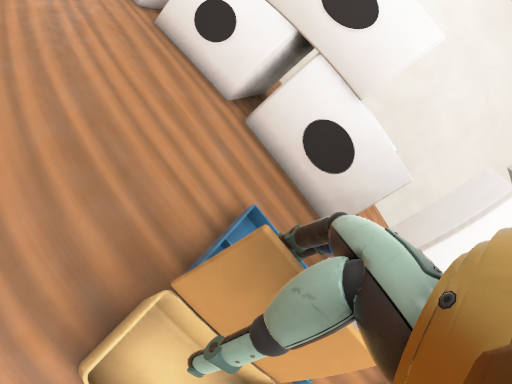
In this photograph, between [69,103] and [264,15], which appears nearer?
[69,103]

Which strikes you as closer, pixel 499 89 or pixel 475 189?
pixel 475 189

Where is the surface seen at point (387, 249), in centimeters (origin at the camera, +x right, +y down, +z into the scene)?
(4.1, 1.8, 6.8)

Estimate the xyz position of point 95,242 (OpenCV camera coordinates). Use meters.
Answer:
(-0.145, 0.045, 0.185)

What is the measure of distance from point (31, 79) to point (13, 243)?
0.684ft

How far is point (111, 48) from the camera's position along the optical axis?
0.32m

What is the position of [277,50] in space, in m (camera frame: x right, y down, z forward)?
(0.041, -0.270, 0.413)

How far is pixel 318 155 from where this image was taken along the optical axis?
0.46 metres

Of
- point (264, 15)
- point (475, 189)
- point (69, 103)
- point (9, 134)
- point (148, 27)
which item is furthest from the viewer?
point (148, 27)

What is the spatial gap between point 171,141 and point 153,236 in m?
0.15

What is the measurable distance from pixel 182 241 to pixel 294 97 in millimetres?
329

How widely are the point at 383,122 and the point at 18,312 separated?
193.9 cm

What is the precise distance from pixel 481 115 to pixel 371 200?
1.73 meters

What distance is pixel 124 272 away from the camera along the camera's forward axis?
0.19 metres

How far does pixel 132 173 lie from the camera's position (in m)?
0.25

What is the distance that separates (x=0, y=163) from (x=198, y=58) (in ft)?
1.45

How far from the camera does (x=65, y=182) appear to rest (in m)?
0.19

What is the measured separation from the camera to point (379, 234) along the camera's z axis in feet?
0.26

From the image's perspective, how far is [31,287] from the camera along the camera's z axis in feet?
0.40

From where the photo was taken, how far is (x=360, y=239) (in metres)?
0.08

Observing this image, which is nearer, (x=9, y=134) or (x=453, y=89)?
(x=9, y=134)

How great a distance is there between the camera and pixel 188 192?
0.976 feet

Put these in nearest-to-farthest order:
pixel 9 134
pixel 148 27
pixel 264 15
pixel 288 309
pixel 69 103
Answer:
pixel 288 309 < pixel 9 134 < pixel 69 103 < pixel 264 15 < pixel 148 27
